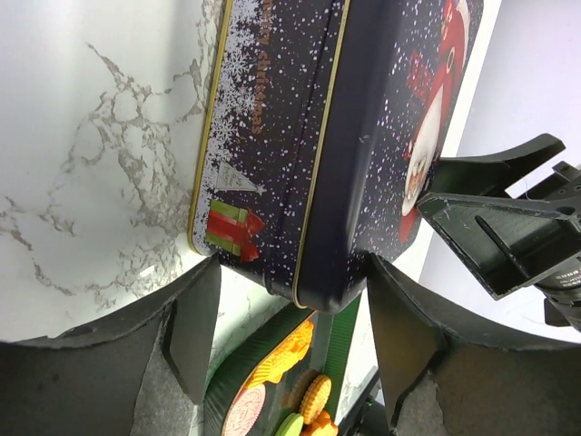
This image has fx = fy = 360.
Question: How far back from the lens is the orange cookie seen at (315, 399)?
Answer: Maybe 33.3 cm.

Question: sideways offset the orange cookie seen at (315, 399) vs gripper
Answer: About 2.0 cm right.

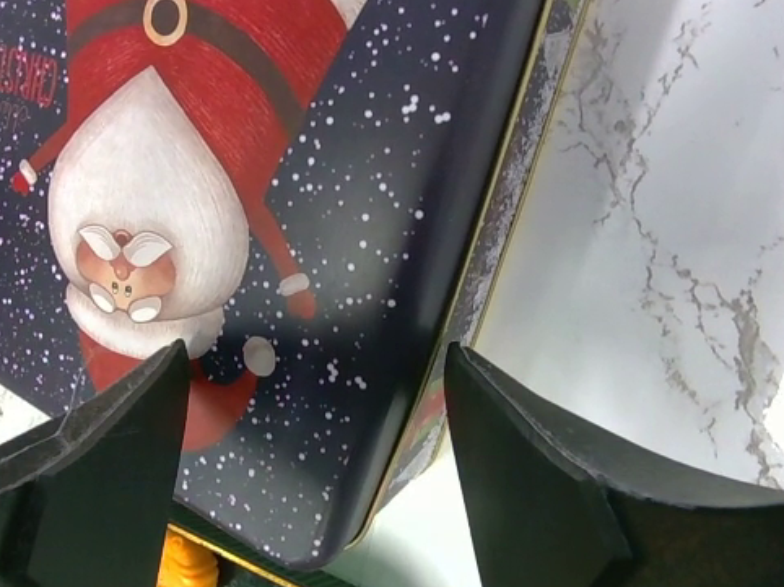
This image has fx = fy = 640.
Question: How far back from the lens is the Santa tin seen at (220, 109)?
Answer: Maybe 13.9 cm.

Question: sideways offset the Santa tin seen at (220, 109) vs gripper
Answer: About 2.1 cm left.

